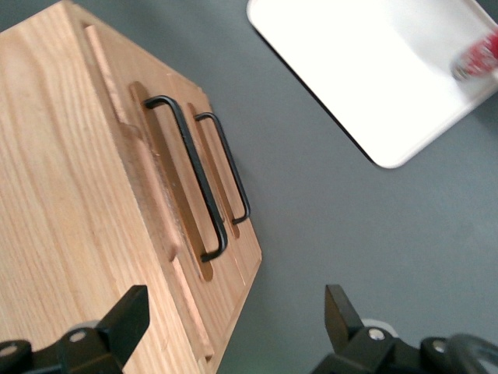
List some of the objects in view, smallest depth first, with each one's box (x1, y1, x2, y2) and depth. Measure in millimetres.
- wooden cabinet: [0, 2, 261, 373], 234 mm
- red can: [451, 29, 498, 81], 406 mm
- white tray: [247, 0, 498, 168], 501 mm

